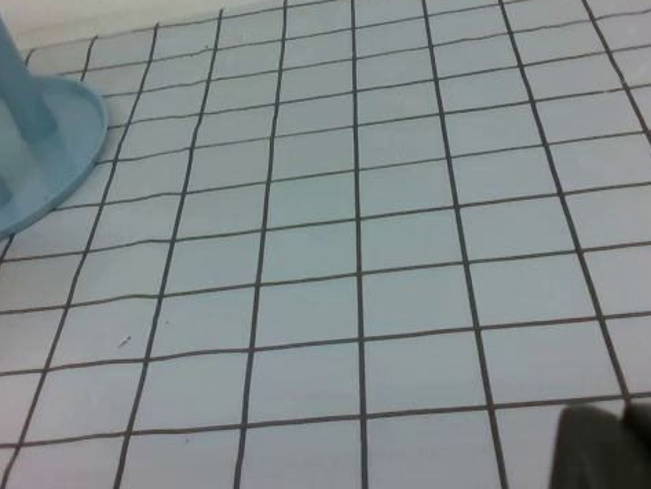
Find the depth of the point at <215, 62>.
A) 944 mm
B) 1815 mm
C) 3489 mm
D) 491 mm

D

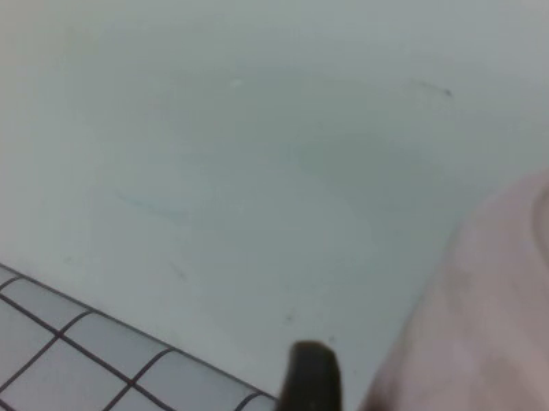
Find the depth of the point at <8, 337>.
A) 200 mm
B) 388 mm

B

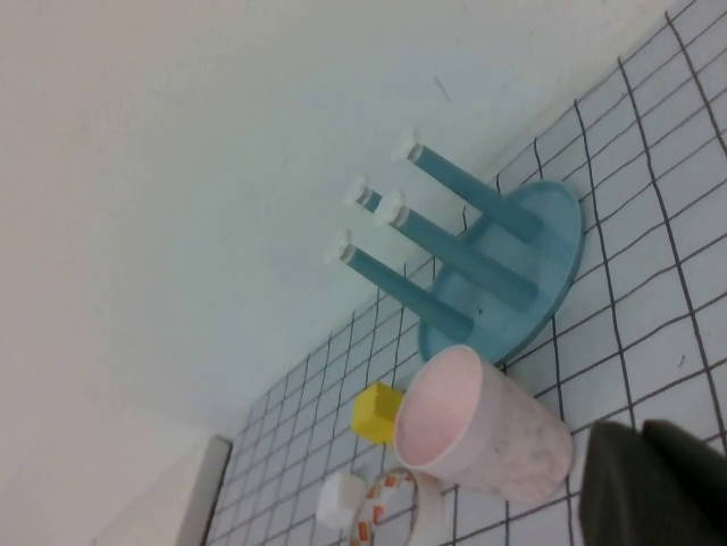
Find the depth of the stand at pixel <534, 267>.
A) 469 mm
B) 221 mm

A

